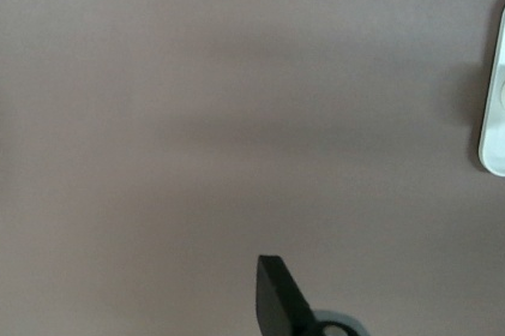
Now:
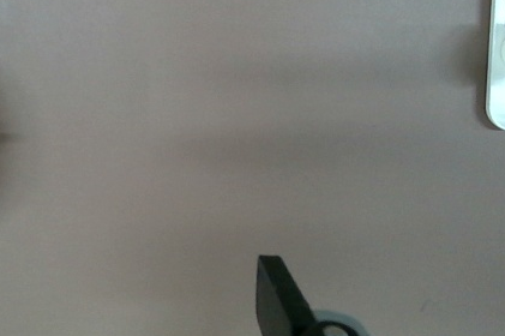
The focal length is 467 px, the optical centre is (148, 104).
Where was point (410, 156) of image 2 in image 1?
[397, 193]
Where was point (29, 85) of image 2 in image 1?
[5, 90]
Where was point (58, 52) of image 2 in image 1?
[38, 57]
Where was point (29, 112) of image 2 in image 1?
[3, 118]
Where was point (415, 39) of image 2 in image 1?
[415, 73]
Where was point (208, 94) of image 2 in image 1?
[194, 114]
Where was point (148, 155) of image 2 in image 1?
[126, 172]
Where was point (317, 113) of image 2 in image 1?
[306, 142]
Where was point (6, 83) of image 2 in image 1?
out of view
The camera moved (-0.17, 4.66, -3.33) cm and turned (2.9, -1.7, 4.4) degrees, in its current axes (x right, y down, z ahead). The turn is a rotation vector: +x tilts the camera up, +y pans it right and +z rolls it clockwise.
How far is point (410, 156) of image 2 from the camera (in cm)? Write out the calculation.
Same point in image 1: (397, 193)
Lens distortion: small
Corrected for the turn = (397, 193) rotated by (-2.9, 1.7, -4.4) degrees = (425, 199)
Parallax in y = 199 − 156 = 43 px
Pixels from centre = 199 − 104 = 95 px
Depth = (focal length × move down − pixels from centre × move ahead) / parallax = (467 × 4.66 − 95 × (-3.33)) / 43 = (2176.22 − (-316.35)) / 43 = 2492.57 / 43 = 58.0 cm
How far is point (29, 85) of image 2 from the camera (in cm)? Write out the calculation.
Same point in image 1: (5, 90)
Lens distortion: small
Corrected for the turn = (5, 90) rotated by (-2.9, 1.7, -4.4) degrees = (20, 124)
Parallax in y = 124 − 85 = 39 px
Pixels from centre = 124 − 104 = 20 px
Depth = (focal length × move down − pixels from centre × move ahead) / parallax = (467 × 4.66 − 20 × (-3.33)) / 39 = (2176.22 − (-66.6)) / 39 = 2242.82 / 39 = 57.5 cm
